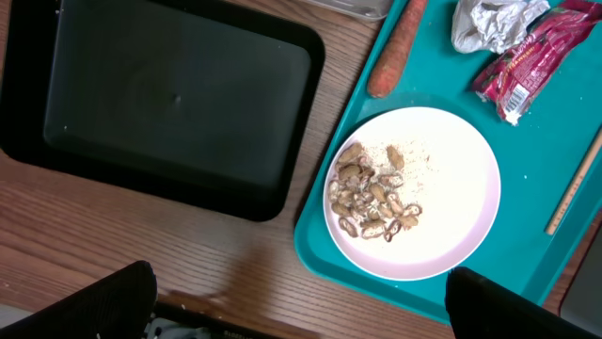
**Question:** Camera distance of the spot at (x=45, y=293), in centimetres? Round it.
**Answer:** 34

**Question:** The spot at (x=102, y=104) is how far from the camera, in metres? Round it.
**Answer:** 0.31

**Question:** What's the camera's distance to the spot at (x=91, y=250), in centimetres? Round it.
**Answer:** 33

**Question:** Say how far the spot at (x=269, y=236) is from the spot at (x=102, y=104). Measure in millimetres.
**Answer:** 219

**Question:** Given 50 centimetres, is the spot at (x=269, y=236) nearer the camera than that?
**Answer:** Yes

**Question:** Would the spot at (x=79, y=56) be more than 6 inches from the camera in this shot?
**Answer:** Yes

